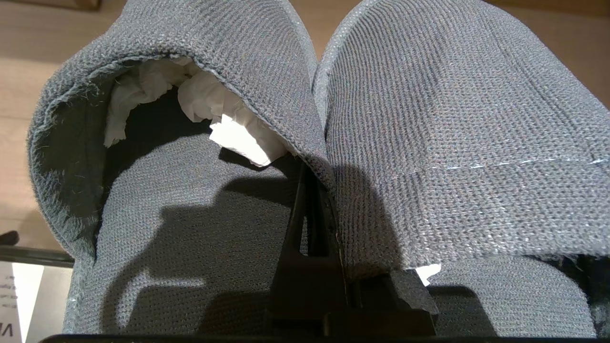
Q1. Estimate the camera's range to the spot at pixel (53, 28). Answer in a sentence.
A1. The distance between the lens and the spot at pixel (53, 28) is 25.1 in.

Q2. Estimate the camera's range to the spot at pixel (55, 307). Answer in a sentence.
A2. The distance between the lens and the spot at pixel (55, 307) is 13.2 in.

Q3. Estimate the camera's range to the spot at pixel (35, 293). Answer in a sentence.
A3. The distance between the lens and the spot at pixel (35, 293) is 13.2 in.

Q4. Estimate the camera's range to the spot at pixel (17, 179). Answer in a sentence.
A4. The distance between the lens and the spot at pixel (17, 179) is 23.2 in.

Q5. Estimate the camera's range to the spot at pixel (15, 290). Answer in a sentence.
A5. The distance between the lens and the spot at pixel (15, 290) is 13.1 in.

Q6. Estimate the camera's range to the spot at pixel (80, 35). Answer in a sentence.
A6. The distance between the lens and the spot at pixel (80, 35) is 25.1 in.

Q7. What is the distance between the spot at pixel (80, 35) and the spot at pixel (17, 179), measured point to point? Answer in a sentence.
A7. A straight line from the spot at pixel (80, 35) to the spot at pixel (17, 179) would be 12.4 in long.

